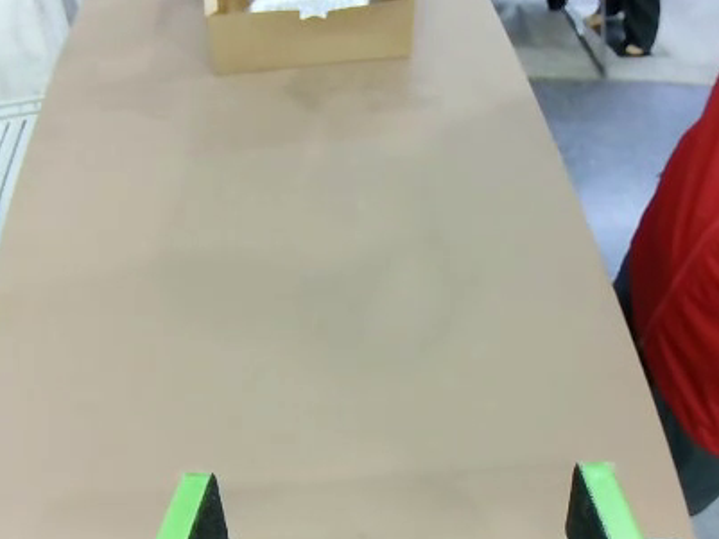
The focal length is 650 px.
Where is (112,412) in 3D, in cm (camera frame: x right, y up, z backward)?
(-20.3, -11.5, -50.1)

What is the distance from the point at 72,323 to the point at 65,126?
0.283m

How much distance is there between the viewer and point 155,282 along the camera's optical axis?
57.9cm

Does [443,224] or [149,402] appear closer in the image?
[149,402]

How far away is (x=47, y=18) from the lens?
71.80 inches

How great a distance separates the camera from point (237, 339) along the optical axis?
544mm

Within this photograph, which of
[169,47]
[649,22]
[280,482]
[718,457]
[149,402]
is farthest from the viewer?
[649,22]

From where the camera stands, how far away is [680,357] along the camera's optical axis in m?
0.656

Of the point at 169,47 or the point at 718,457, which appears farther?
the point at 169,47

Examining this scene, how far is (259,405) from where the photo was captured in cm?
50.8

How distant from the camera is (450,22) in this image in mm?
833

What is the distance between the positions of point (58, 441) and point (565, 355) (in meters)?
0.432

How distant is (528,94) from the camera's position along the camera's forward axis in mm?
748

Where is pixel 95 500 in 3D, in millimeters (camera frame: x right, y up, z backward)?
(-206, -176, -456)

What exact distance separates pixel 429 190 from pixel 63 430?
0.409 meters

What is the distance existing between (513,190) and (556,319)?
0.155 m

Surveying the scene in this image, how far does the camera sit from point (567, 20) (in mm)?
2441

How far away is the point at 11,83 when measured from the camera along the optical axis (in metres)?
1.872

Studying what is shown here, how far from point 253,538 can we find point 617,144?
194.7cm

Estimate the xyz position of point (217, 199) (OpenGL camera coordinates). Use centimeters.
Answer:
(-14.0, 7.0, -63.7)

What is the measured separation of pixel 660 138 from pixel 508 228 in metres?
1.756

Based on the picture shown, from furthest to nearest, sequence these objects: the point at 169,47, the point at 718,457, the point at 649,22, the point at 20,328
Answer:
the point at 649,22
the point at 169,47
the point at 718,457
the point at 20,328
